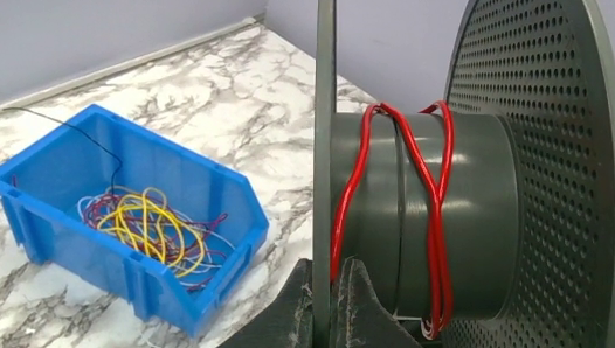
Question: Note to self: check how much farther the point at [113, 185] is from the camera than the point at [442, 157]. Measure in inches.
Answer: About 19.6 inches.

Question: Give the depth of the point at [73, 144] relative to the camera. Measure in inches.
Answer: About 23.3 inches.

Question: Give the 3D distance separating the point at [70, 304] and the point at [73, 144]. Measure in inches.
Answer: About 6.9 inches.

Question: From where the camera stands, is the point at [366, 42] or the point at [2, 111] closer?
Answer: The point at [2, 111].

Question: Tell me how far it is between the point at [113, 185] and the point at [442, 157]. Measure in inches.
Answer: About 22.6 inches.

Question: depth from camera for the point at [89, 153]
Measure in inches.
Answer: About 24.2 inches.

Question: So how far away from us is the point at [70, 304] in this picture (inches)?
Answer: About 21.7 inches.

